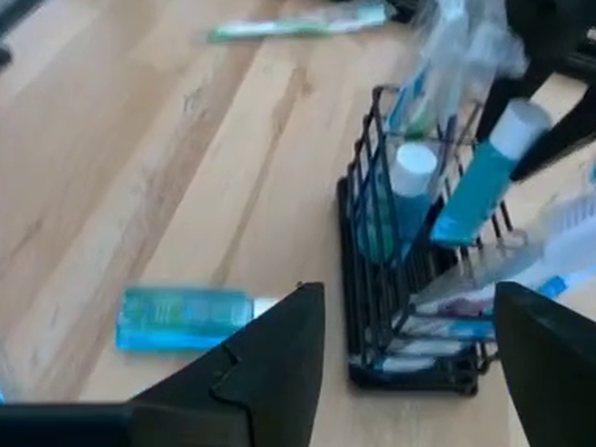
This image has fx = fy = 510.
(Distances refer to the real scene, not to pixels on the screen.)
The segment joining the spot at (x=269, y=269) and the spot at (x=27, y=121) has a length of 20.4cm.
The range from the camera to the spot at (x=177, y=364) is 28.8cm.
Taking depth into account, the spot at (x=534, y=160) and the spot at (x=177, y=364) are 21.7cm apart.
The z-distance from the camera to the spot at (x=534, y=160) is 23.1cm.
The direct distance between the spot at (x=266, y=225) and the spot at (x=459, y=422) works out to 17.5cm.
The picture puts the spot at (x=269, y=269) at a depth of 33.2cm.
Of the pair the spot at (x=307, y=83) and the spot at (x=459, y=422), the one farther out is the spot at (x=307, y=83).
